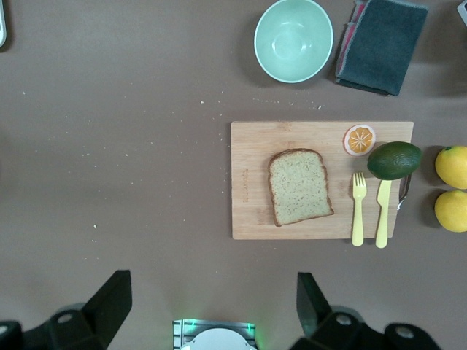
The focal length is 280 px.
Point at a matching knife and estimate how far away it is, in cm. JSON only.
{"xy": [383, 211], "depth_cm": 55.1}
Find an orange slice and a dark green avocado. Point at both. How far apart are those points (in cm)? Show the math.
Orange slice: at (360, 138), depth ≈ 50.7 cm
Dark green avocado: at (394, 160), depth ≈ 46.3 cm
Difference in the image plane ≈ 5.6 cm
Depth difference = 50.7 − 46.3 = 4.4 cm
Straight-line distance = √(difference in the image plane² + depth difference²) = √(5.6² + 4.4²) = 7.1 cm
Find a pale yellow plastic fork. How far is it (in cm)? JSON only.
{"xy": [358, 208], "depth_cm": 54.8}
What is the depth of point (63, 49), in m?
0.483
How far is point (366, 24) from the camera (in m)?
0.453
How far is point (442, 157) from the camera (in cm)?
50.7
